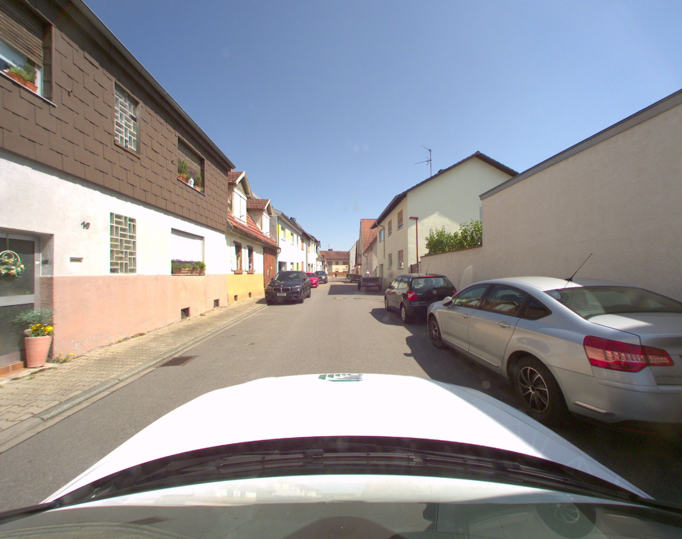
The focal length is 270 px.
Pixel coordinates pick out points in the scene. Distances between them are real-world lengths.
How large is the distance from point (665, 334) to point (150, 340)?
7.84m

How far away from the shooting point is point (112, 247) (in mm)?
5572

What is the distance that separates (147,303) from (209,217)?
426 centimetres

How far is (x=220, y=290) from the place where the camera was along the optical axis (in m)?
11.0

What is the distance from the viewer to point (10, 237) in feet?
12.9

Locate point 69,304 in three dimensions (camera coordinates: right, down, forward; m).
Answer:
(-4.67, 0.59, 4.60)

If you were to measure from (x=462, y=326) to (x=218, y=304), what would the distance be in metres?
9.38

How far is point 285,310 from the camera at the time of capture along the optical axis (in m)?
10.9

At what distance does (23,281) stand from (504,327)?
700 cm

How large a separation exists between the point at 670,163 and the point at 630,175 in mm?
523

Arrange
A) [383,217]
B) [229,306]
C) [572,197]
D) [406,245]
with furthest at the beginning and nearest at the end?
[383,217] > [406,245] > [229,306] > [572,197]

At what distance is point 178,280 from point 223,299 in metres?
3.26

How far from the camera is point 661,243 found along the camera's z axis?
13.3 feet

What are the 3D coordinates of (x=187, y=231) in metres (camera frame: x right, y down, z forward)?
(-4.84, -1.19, 8.52)

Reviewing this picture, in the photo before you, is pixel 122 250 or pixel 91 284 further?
pixel 122 250

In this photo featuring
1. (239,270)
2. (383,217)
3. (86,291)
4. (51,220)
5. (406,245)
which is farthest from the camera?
(383,217)

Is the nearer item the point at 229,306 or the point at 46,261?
the point at 46,261

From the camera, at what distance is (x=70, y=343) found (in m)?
4.62

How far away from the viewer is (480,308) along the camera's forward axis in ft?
13.3

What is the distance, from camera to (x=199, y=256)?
31.1 feet

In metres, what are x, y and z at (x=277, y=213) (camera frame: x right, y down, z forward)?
(-5.06, -4.35, 21.40)

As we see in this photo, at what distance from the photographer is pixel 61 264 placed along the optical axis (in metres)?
4.48

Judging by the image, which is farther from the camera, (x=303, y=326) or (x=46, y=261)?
(x=303, y=326)
